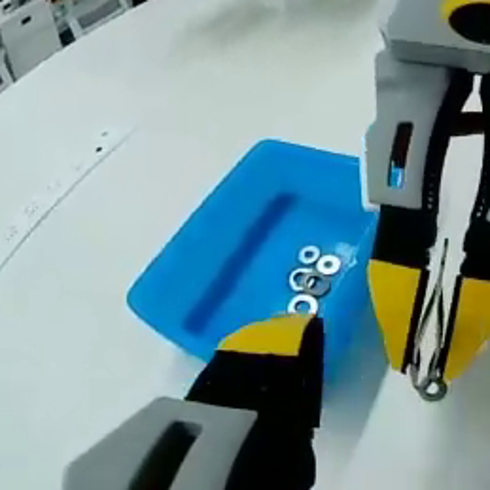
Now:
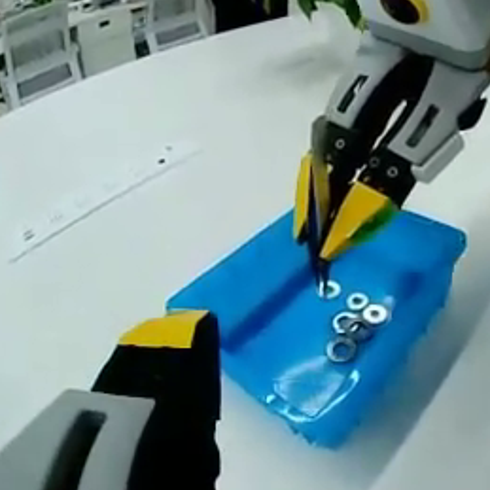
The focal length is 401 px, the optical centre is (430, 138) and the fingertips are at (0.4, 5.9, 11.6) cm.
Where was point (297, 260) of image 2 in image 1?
[247, 219]
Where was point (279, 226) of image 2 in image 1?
[222, 188]
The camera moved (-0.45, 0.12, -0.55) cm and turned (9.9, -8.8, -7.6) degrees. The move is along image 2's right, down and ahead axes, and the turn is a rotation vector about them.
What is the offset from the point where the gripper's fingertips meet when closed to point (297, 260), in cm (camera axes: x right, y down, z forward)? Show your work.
Same point in image 1: (247, 219)
Lens distortion: too large to triangulate
Estimated depth ≈ 28.2 cm
Right of the camera ≈ -10.1 cm
Down from the camera ≈ 9.2 cm
Offset = (right, down, depth) − fingertips = (-10.1, 9.2, 28.2) − (0.4, 5.9, 11.6) = (-10.5, 3.3, 16.6) cm
Between the fingers? no
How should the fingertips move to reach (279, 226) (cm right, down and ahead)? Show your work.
Same point in image 1: (222, 188)
Lens distortion: too large to triangulate
Estimated depth ≈ 26.0 cm
Right of the camera ≈ -10.6 cm
Down from the camera ≈ 6.1 cm
Offset = (right, down, depth) − fingertips = (-10.6, 6.1, 26.0) − (0.4, 5.9, 11.6) = (-11.0, 0.2, 14.4) cm
Between the fingers? no
